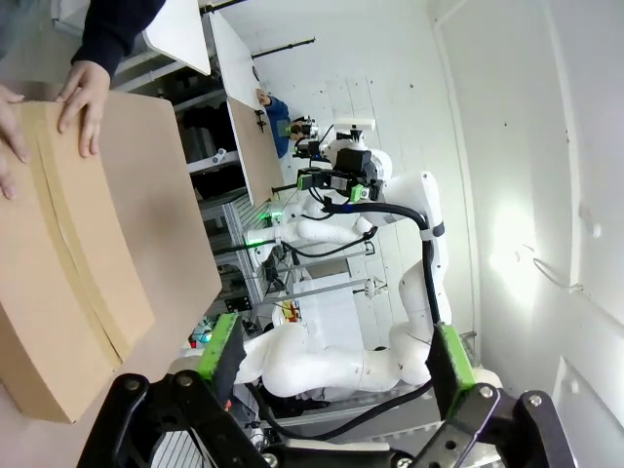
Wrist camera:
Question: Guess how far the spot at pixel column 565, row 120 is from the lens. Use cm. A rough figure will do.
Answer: 162 centimetres

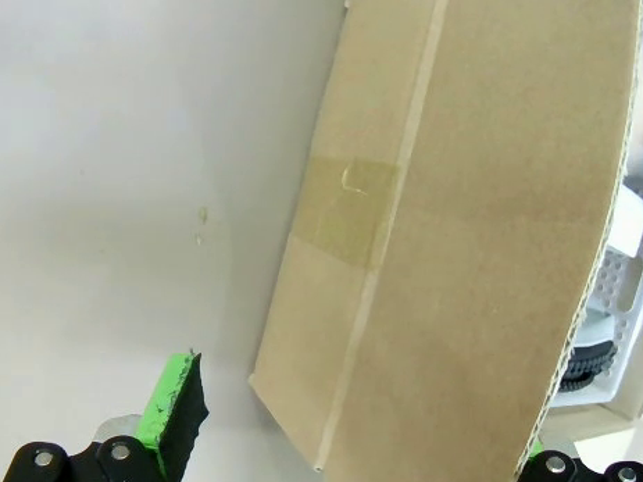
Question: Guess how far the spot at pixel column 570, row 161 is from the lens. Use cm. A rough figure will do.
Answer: 11 centimetres

